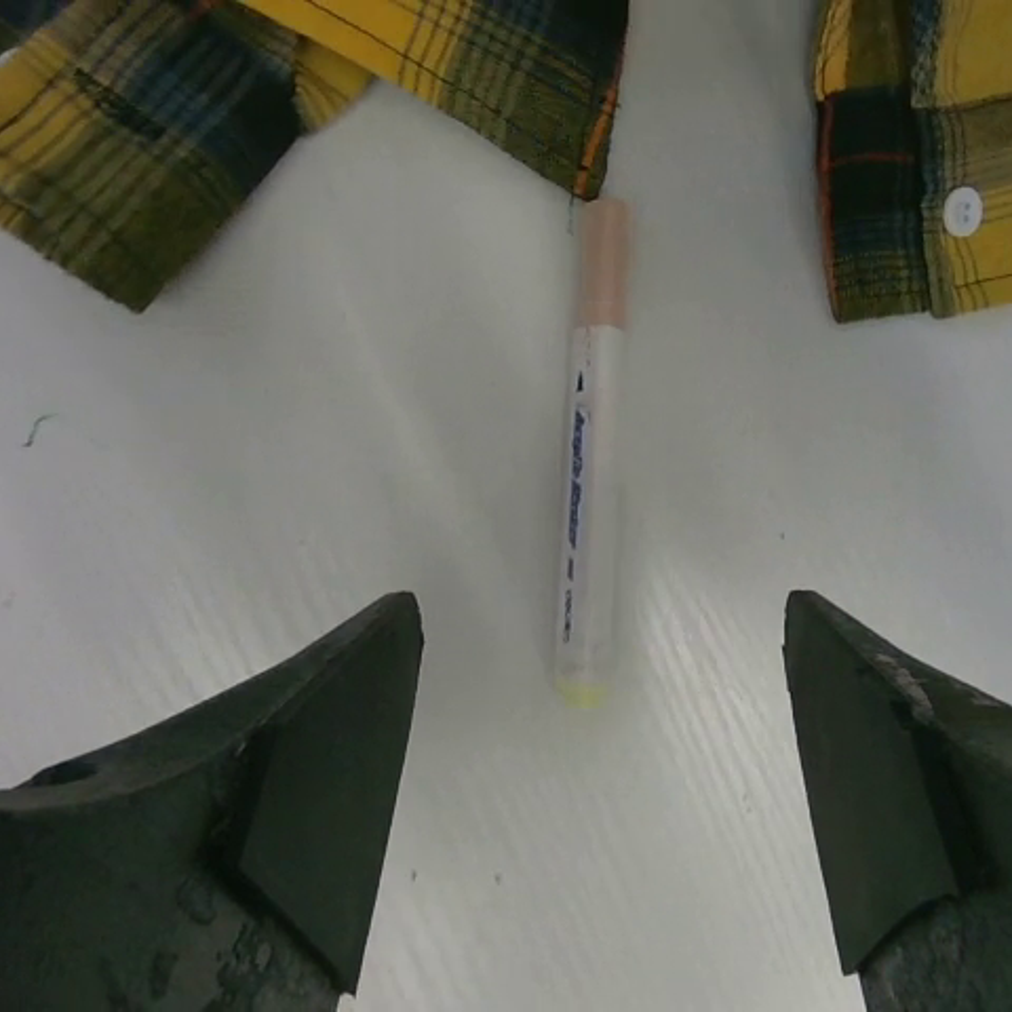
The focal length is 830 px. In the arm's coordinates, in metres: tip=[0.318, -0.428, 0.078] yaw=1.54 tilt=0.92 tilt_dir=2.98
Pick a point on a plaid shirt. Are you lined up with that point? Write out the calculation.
Plaid shirt: at (108, 127)
Where the gripper would land if it went straight down: (562, 588)
Error right in the picture ≈ -0.093 m
Error up in the picture ≈ 0.095 m
Picture right, in the arm's axes = (cos(yaw), sin(yaw)) = (cos(1.54), sin(1.54)) = (0.031, 1.000)
Picture up, in the arm's axes = (-sin(yaw), cos(yaw)) = (-1.000, 0.031)
Move = error right × picture right + error up × picture up = -0.093 × (0.031, 1.000) + 0.095 × (-1.000, 0.031) = (-0.098, -0.090) m
Target = tip + move = (0.318, -0.428) + (-0.098, -0.090) = (0.220, -0.518) m
Length of the move = √((-0.098)² + (-0.090)²) = 0.133 m
Lined up (within 0.02 m)? 0.133 ≥ 0.02, so no
